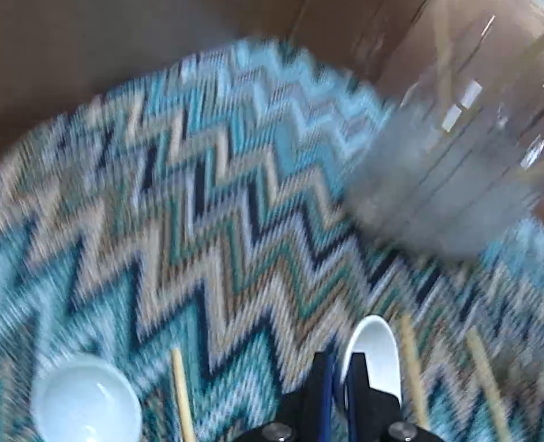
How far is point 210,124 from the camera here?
285 mm

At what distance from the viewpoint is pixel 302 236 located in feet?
0.783

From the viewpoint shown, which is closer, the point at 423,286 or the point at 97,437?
the point at 97,437

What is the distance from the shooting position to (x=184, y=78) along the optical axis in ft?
1.039

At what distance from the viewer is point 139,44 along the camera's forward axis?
0.278 meters

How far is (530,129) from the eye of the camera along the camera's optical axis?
0.211 meters

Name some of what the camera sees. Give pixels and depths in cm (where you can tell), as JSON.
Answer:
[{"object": "pale blue spoon", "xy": [86, 418], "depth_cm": 12.0}, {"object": "zigzag cloth", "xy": [143, 227], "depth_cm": 20.5}, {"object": "white spoon", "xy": [374, 360]}]

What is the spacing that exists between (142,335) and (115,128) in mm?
164

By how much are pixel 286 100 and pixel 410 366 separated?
271mm

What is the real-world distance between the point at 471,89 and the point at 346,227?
135 millimetres

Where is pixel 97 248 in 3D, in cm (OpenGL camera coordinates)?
(-10.2, -1.2, -18.8)

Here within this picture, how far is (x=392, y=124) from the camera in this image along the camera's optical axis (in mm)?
220

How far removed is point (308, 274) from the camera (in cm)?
22.0

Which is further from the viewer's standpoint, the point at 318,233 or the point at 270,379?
the point at 318,233

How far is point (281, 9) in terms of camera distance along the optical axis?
405 millimetres

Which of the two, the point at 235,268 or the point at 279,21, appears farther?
the point at 279,21

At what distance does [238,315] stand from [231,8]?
0.320 meters

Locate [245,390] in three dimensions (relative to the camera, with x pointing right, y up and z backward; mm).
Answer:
(-16, -83, -163)
